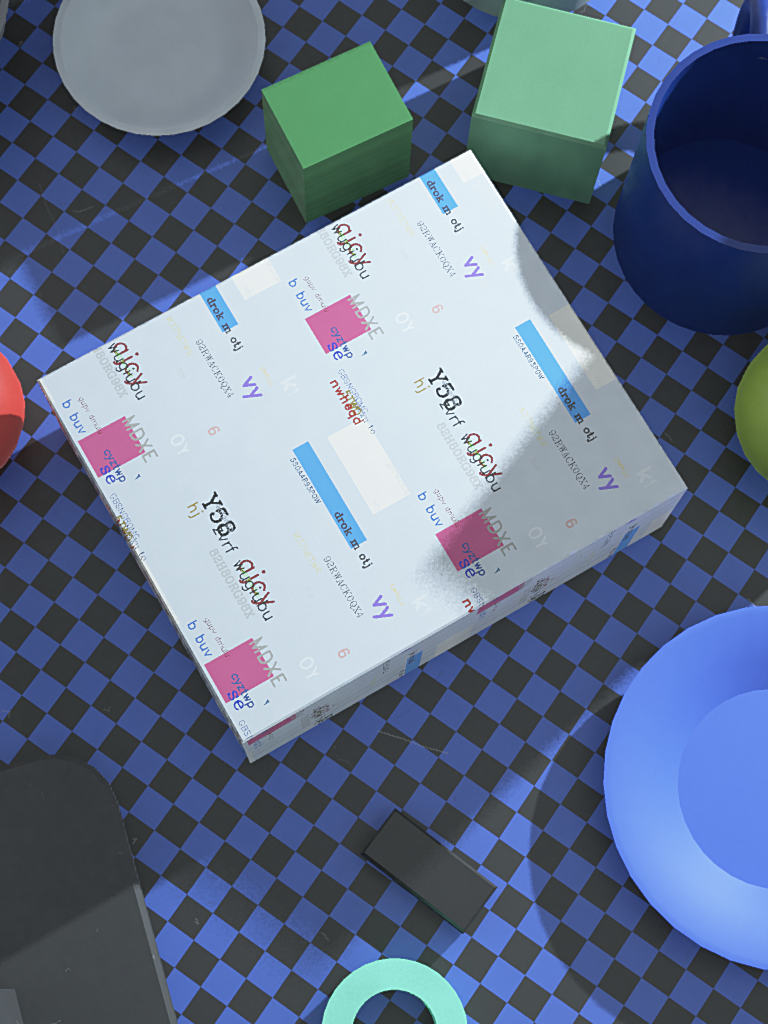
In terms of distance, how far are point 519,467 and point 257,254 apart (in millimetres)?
163

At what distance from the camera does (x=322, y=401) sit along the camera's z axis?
0.70 metres

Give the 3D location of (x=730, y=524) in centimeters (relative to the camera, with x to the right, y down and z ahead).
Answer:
(14.2, 0.5, 75.7)

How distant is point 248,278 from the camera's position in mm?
713

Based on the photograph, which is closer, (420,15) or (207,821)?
(207,821)

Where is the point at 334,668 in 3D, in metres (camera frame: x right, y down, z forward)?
(-0.018, 0.057, 0.676)

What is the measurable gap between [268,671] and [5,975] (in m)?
0.15

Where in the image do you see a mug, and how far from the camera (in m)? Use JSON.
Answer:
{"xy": [709, 183], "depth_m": 0.790}

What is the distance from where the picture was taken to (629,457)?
698 mm

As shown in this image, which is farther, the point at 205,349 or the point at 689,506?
the point at 689,506

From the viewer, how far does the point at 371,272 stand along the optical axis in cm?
71.5

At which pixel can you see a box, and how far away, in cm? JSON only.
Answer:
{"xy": [362, 452], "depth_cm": 69.7}

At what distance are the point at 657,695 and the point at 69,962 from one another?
0.812 feet

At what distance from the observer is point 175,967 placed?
27.88 inches

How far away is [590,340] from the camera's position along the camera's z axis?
0.71 metres

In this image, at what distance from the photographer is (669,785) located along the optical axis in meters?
0.72

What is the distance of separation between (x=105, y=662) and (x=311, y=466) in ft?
0.40

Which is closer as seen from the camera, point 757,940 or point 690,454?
point 757,940

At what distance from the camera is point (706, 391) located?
771 mm
